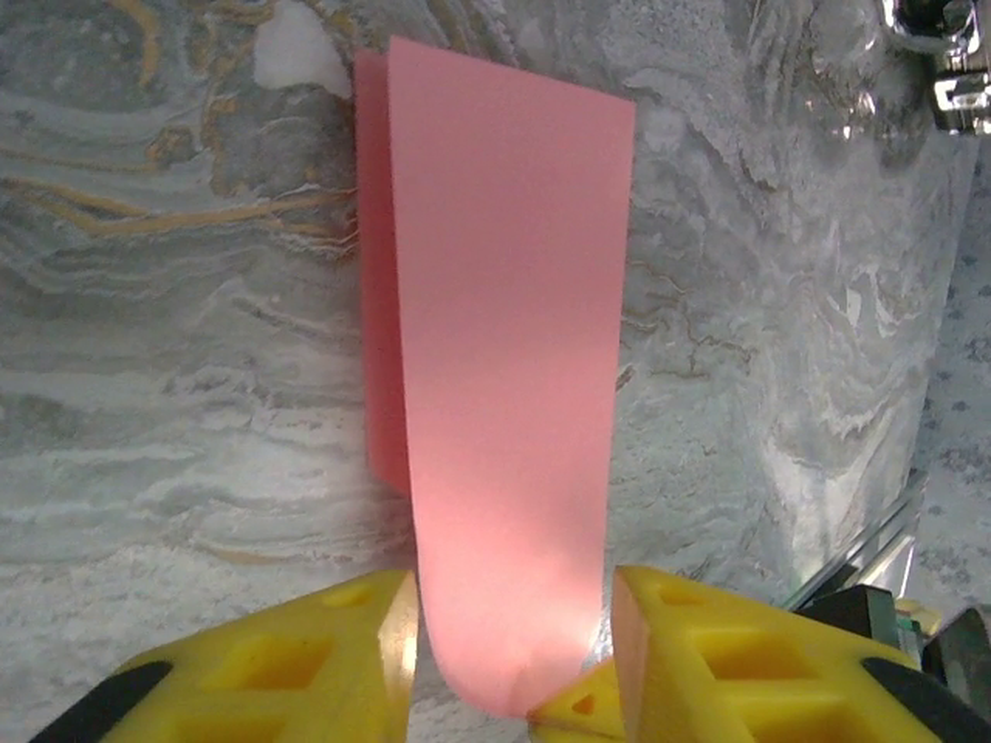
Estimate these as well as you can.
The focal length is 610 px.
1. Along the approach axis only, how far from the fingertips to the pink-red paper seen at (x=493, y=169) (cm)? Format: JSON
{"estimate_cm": 8.7}
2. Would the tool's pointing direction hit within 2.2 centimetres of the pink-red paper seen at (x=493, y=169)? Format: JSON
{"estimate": false}
